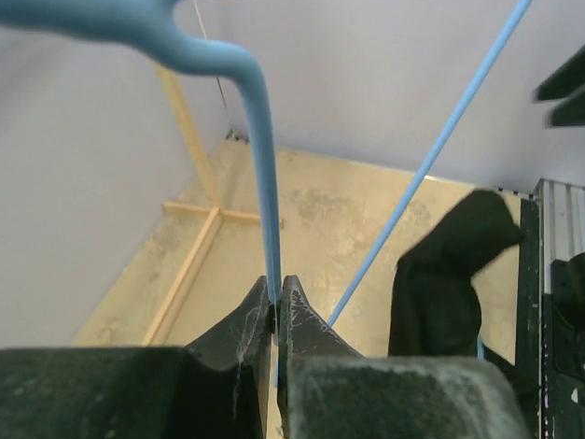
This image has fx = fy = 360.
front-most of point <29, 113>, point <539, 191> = point <29, 113>
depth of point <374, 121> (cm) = 78.9
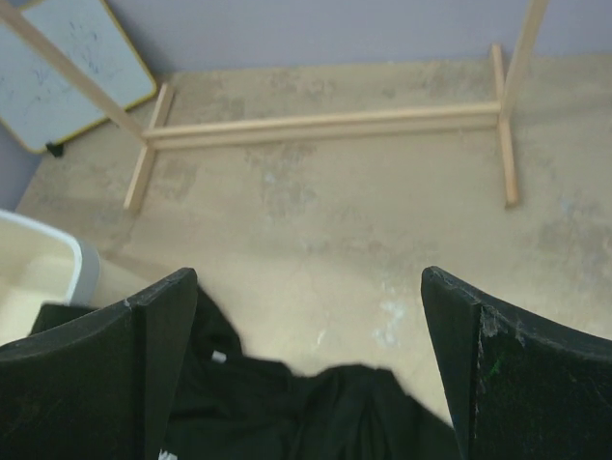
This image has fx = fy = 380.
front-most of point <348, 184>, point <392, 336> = point <392, 336>
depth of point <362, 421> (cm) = 40.4
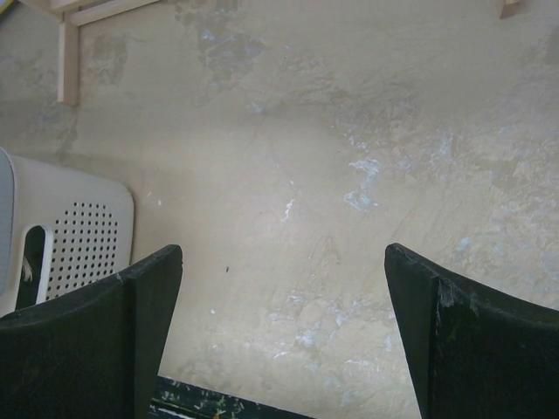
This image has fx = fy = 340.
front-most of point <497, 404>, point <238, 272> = point <497, 404>
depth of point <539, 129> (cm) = 32.4
